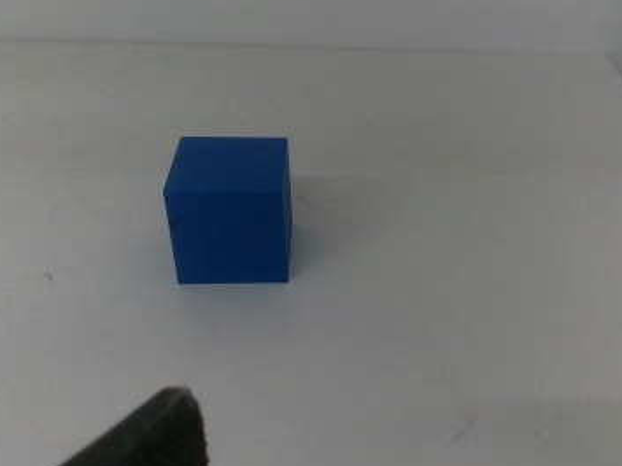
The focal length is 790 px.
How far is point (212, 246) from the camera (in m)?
0.368
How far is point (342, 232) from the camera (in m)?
0.425
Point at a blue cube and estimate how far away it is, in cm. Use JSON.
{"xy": [226, 190], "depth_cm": 35.2}
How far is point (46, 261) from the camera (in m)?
0.388
